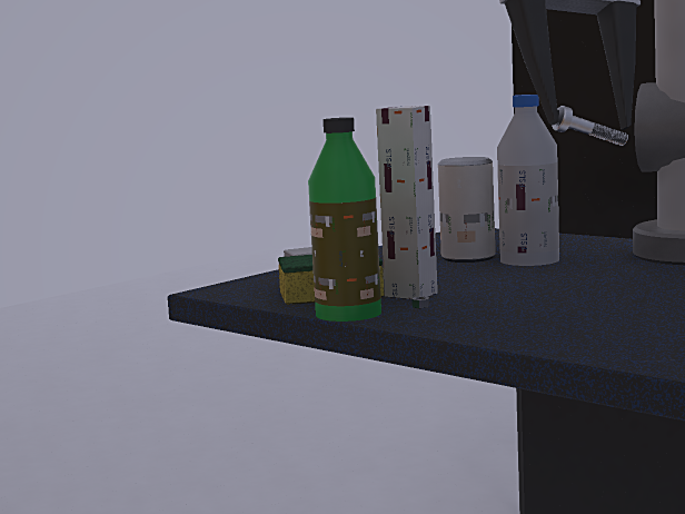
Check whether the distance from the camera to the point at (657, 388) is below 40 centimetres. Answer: nope
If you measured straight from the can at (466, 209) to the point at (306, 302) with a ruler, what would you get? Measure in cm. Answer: 27.0
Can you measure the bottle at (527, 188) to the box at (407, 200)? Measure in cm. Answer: 21.2
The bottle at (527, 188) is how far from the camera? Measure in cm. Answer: 131.4
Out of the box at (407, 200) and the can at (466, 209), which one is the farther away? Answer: can
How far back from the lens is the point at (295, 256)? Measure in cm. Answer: 124.1
